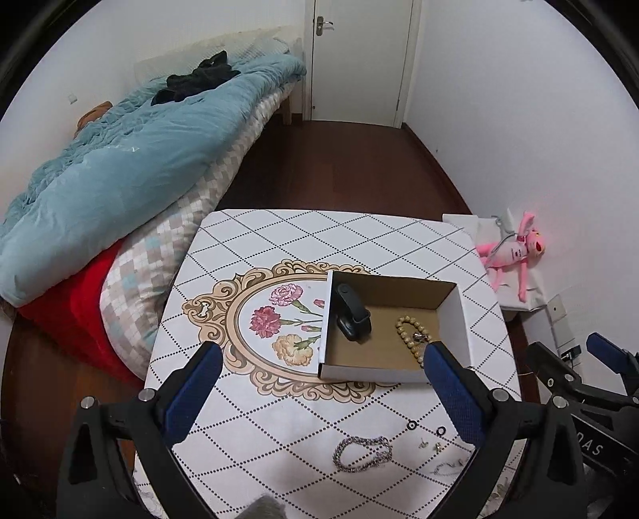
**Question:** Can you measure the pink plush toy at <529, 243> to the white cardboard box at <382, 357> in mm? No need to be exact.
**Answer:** 736 millimeters

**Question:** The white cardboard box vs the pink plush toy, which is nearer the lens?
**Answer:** the white cardboard box

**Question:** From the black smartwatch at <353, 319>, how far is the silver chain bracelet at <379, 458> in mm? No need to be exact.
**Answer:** 179 millimeters

